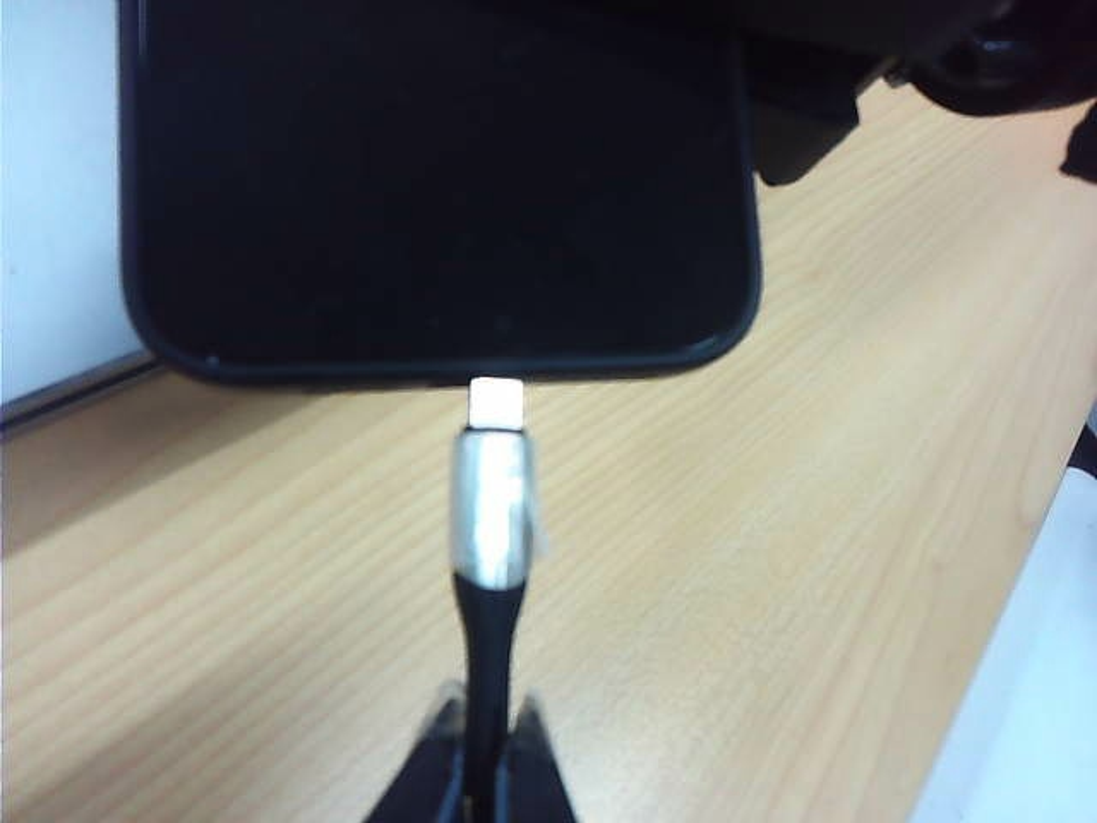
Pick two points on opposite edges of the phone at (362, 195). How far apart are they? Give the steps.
Real size ≈ 7.7 cm
Edge pixels: (120, 195), (753, 195)
Apparent size = 753 − 120 = 633 px
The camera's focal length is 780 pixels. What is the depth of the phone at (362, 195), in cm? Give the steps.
Depth = focal length × real size / apparent size = 780 × 7.7 / 633 = 9.5 cm
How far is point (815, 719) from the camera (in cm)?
21.2
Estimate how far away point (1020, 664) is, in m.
0.267
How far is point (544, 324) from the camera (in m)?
0.096
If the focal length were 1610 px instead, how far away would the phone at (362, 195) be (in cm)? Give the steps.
Depth = focal length × real size / apparent size = 1610 × 7.7 / 633 = 19.6 cm
